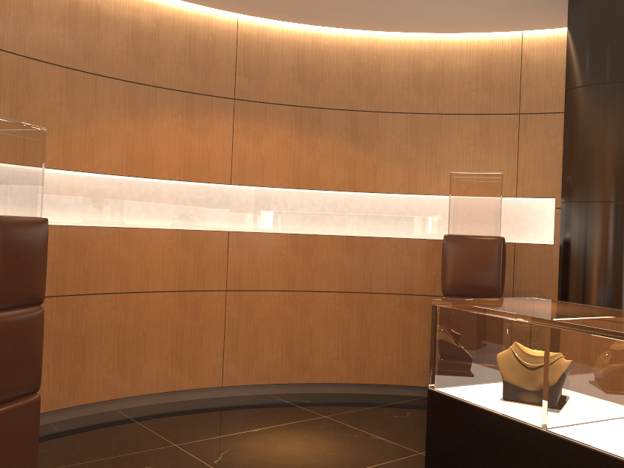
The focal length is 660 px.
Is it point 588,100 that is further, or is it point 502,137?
point 502,137

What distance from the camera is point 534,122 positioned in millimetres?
5818

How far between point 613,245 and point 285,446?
8.73 ft

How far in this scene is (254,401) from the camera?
5.66 m

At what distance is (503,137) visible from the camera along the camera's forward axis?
5903 mm

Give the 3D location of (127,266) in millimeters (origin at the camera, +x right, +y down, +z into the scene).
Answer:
(-1457, 257, 5155)

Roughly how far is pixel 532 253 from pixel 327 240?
1813mm

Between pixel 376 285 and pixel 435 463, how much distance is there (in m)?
3.35

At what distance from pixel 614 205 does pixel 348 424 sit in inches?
99.5

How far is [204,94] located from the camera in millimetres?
5524

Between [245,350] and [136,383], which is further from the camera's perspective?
[245,350]

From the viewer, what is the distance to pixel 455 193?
522 cm

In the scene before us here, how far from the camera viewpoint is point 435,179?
6.01 meters

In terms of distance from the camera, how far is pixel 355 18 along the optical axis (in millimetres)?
5583

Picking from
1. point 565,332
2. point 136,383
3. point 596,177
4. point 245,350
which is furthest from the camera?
point 245,350

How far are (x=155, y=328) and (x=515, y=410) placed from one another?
141 inches

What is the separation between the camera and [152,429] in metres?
4.74

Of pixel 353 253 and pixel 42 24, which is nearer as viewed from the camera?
pixel 42 24

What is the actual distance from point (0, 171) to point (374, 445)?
302cm

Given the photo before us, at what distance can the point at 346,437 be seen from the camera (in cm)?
479

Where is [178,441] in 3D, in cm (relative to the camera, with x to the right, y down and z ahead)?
(-92, 143, 453)

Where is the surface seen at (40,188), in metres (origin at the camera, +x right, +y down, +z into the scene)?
(-1.51, -0.25, 3.61)

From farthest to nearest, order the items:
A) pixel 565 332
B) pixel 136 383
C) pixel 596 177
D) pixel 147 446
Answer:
pixel 136 383 > pixel 596 177 > pixel 147 446 > pixel 565 332
